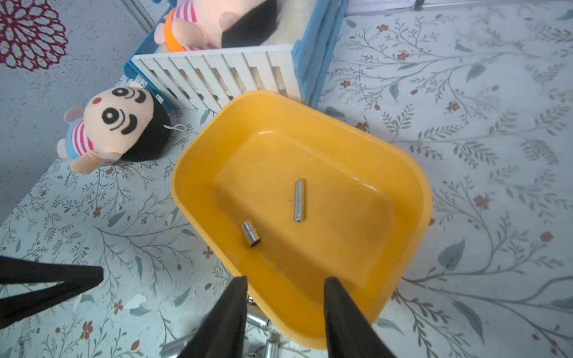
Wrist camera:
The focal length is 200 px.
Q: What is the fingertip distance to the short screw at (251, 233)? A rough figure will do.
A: approximately 14 cm
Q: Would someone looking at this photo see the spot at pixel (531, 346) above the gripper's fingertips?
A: no
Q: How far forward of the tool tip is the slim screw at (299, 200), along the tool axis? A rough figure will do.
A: approximately 14 cm
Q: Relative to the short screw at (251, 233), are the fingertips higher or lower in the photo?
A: lower
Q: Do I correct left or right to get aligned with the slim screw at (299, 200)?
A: right
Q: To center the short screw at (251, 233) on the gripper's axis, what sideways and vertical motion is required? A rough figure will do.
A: left: 4 cm, down: 7 cm
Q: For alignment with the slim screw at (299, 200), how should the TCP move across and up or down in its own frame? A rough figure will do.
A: right: 2 cm, down: 4 cm
